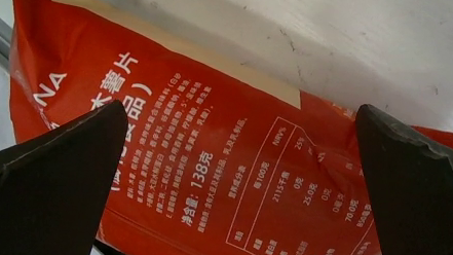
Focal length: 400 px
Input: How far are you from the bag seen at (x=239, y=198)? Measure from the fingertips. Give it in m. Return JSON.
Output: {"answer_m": 0.054}
